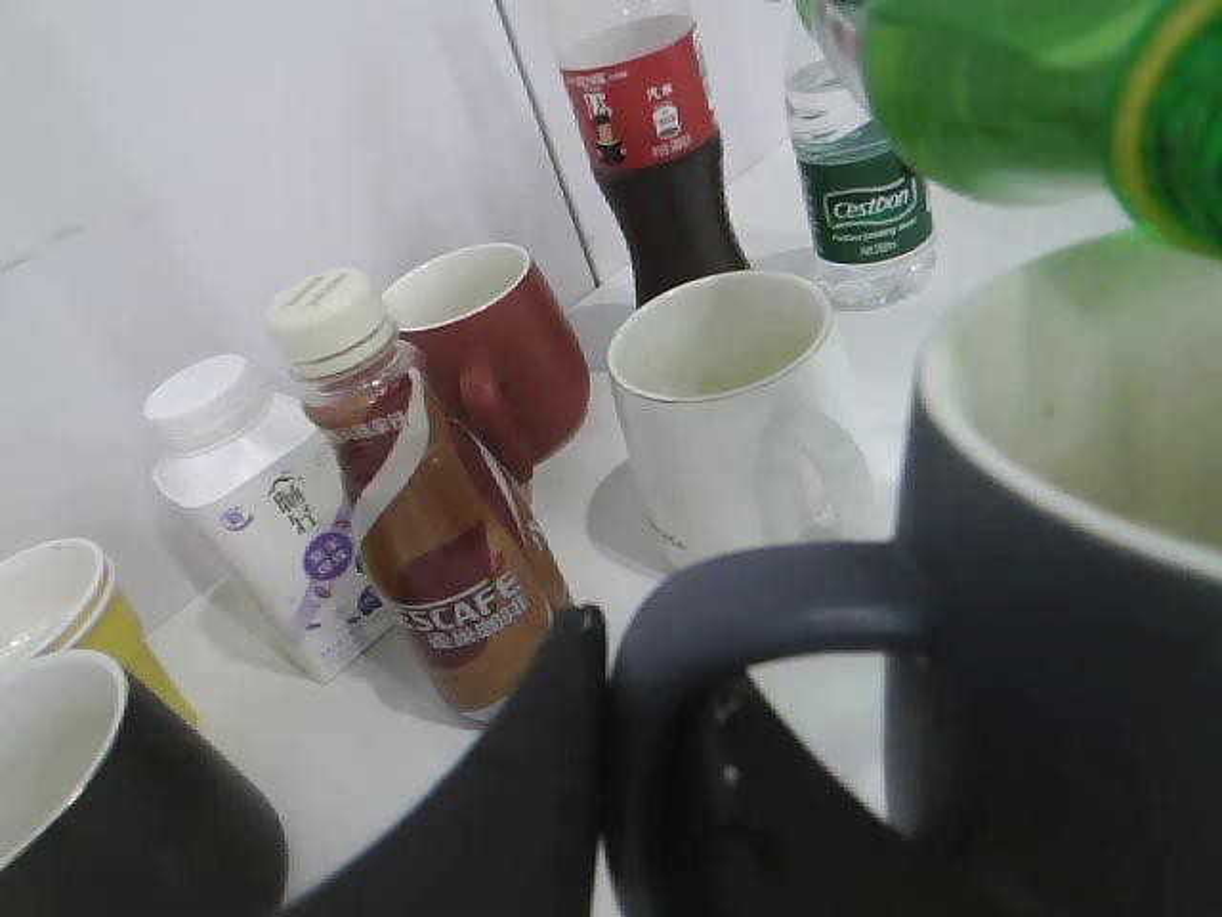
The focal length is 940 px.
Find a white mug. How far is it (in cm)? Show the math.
Position in the image: (736, 409)
Edge pixels: (625, 440), (853, 393)
Span in the image = sqrt((853 - 625)^2 + (440 - 393)^2) = 233 px
Real span: about 8.0 cm
Depth = focal length * real span / span in the image = 940 * 8.0 / 233 = 32.3 cm
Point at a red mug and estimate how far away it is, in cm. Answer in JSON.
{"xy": [487, 344], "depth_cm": 40.8}
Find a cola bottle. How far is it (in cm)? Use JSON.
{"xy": [659, 155], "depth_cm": 41.1}
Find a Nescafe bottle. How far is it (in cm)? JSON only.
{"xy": [430, 518], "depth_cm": 28.3}
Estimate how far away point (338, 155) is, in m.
0.46
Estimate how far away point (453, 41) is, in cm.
48.9
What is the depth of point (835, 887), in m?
0.06
